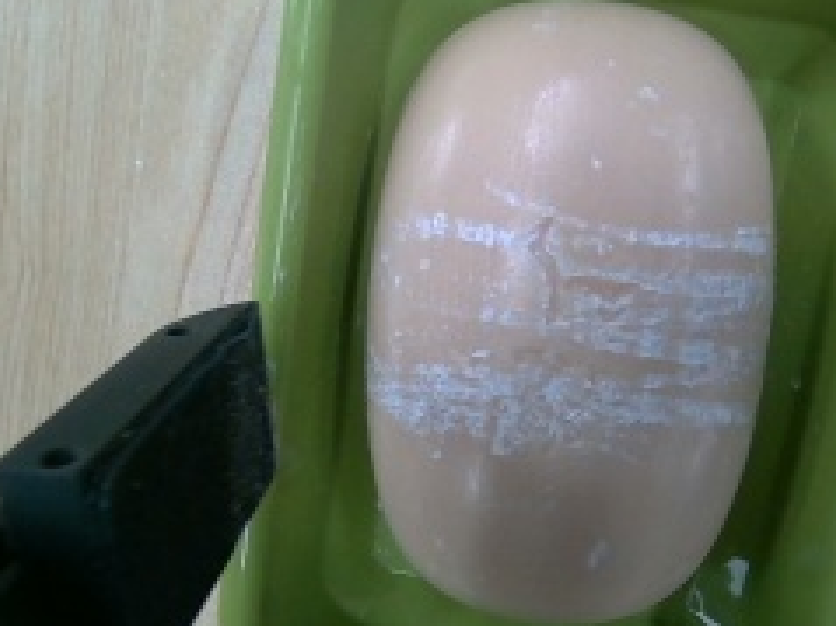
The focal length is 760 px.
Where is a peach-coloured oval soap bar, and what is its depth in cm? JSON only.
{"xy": [575, 236], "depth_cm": 9.8}
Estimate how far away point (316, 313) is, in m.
0.112
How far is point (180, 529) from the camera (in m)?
0.071
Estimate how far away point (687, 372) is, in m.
0.102
